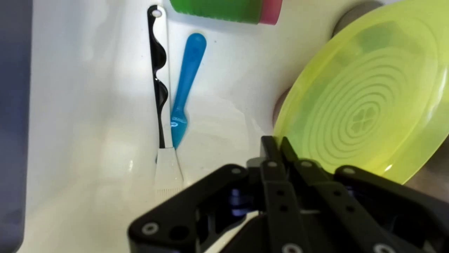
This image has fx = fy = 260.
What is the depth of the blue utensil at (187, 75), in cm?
31.8
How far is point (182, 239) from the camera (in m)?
0.087
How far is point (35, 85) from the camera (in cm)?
28.6
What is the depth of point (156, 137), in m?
0.326
